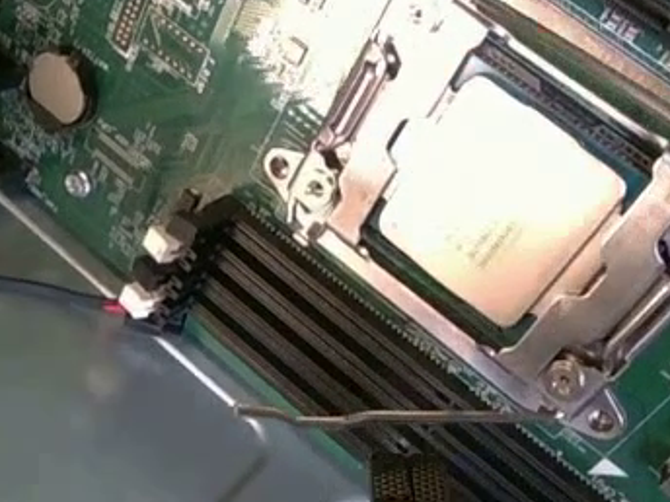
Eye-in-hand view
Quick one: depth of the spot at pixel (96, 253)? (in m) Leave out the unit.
0.226
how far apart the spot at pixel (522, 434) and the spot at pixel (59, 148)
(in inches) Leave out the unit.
5.8
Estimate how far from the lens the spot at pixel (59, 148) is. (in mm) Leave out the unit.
218
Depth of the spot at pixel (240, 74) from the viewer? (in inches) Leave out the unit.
7.1
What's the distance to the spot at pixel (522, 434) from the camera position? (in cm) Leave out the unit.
17.7
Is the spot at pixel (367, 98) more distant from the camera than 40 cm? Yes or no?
No.
